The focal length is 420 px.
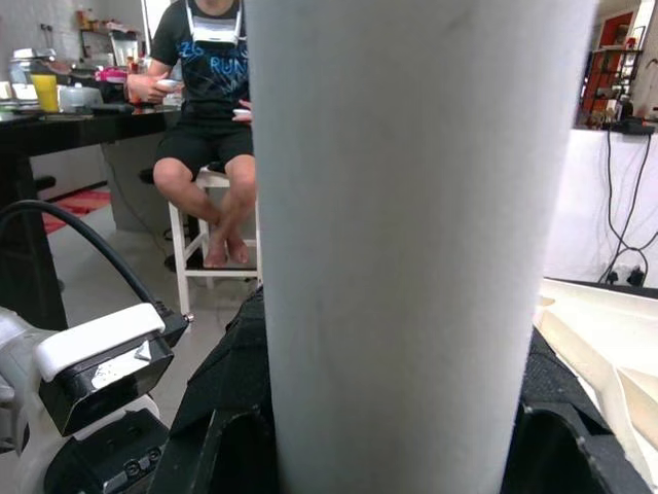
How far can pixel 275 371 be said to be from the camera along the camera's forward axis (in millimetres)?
59

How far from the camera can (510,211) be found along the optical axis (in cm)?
4.9

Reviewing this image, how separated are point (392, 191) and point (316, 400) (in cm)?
3.0

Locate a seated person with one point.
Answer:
(210, 114)

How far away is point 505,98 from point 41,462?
214mm

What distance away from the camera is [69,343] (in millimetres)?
138

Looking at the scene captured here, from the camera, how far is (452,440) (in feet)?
0.18

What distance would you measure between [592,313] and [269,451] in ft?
1.52

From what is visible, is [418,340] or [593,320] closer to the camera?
[418,340]

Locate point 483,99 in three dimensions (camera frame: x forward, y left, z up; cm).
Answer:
(4.4, -1.7, 1.5)

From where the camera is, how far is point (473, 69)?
43mm

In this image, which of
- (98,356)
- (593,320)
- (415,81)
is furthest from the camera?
(593,320)

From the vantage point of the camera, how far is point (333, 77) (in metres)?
0.04

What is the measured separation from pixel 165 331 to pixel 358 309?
134mm

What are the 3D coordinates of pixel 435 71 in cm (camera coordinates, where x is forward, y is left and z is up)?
(4.3, -1.1, 1.8)

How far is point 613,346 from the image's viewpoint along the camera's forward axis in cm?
39.5

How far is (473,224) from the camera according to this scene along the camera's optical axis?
49 mm
